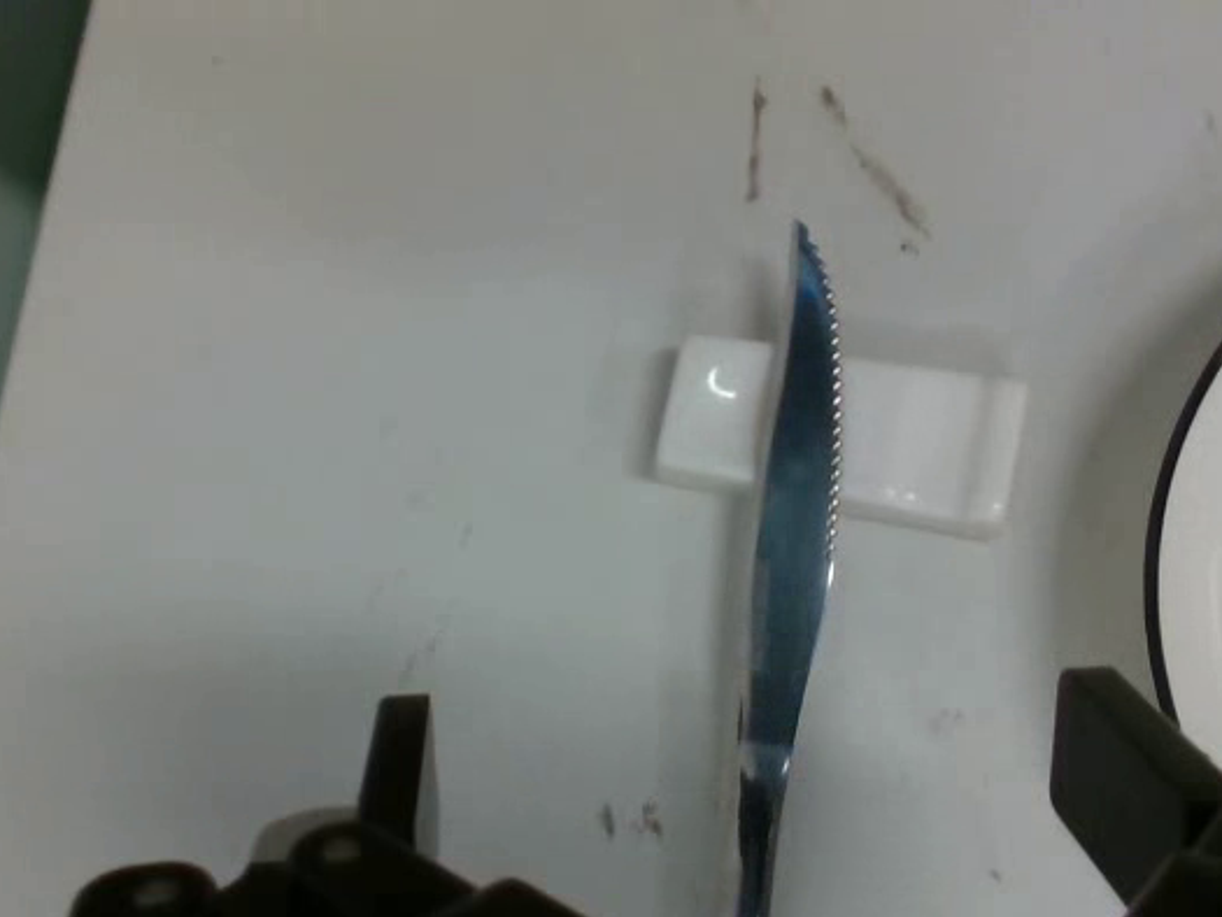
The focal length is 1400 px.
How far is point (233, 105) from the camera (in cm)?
36.3
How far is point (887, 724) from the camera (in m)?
0.30
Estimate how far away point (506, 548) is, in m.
0.32
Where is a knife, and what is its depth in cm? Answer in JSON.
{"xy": [790, 583], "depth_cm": 30.0}
